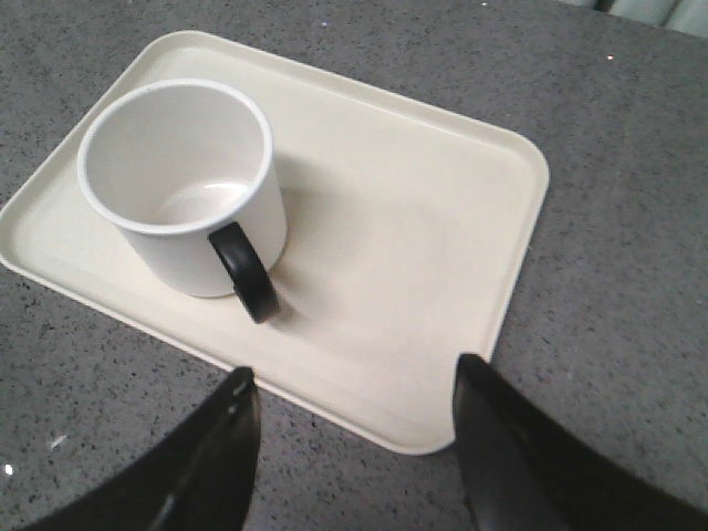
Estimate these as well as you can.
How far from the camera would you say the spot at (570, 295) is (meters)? The spot at (570, 295) sits about 0.326 m away.
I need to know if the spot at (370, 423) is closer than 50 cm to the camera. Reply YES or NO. YES.
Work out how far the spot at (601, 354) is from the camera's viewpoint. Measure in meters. It's about 0.309 m away.
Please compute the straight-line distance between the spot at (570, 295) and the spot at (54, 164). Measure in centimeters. About 33.6 cm.
